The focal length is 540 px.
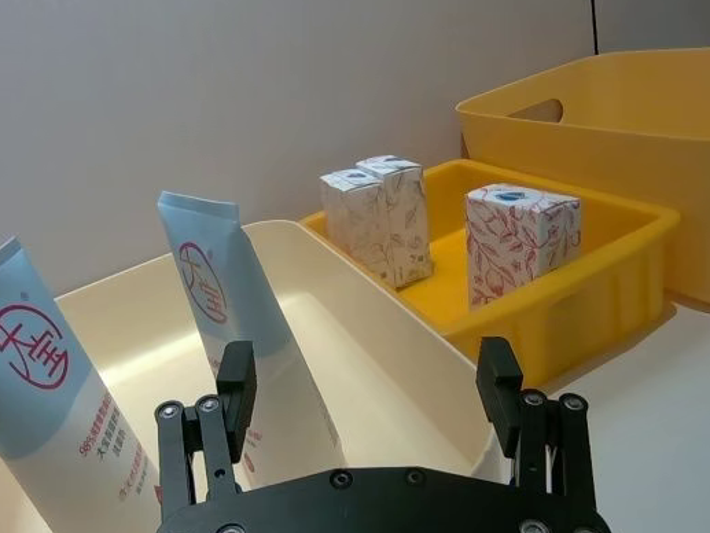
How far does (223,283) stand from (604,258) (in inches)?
8.25

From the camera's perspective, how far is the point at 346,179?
0.433 metres

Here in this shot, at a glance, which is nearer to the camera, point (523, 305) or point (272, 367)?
point (272, 367)

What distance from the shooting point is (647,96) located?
0.538 m

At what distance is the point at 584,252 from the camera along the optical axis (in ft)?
1.315

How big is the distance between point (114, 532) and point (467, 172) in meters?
0.398

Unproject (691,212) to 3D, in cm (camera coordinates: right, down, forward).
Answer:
(19.9, -3.2, 31.9)

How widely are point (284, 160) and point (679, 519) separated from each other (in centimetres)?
37.6

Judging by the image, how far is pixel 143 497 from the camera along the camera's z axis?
0.793 ft

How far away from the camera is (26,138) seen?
395 mm

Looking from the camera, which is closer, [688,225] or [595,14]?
[688,225]

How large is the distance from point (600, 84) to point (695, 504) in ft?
1.496

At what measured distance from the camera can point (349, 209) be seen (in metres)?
0.412

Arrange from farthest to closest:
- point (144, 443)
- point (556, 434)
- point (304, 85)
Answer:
point (304, 85)
point (144, 443)
point (556, 434)

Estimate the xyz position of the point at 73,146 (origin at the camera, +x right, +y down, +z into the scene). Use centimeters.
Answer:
(-21.7, -9.3, 40.9)

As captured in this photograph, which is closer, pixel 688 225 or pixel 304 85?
pixel 688 225

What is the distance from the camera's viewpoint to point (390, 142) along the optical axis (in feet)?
1.680

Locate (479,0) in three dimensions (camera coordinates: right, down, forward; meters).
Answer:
(0.117, -0.250, 0.502)

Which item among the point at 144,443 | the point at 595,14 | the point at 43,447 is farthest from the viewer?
the point at 595,14

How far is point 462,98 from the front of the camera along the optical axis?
20.77 inches

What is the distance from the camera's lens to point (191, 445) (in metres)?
0.152

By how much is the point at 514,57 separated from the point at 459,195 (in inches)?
6.02

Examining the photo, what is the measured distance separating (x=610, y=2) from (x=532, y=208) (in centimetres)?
39.8
